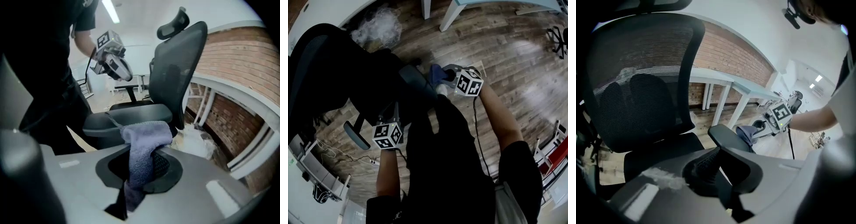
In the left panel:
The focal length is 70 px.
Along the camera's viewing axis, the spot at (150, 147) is 87 mm out.
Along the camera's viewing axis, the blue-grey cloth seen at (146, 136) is 97 mm out.
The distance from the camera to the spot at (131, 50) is 2261 mm.
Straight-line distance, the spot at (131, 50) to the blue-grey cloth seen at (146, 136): 3500 mm.
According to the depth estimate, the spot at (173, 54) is 299 mm from the camera.
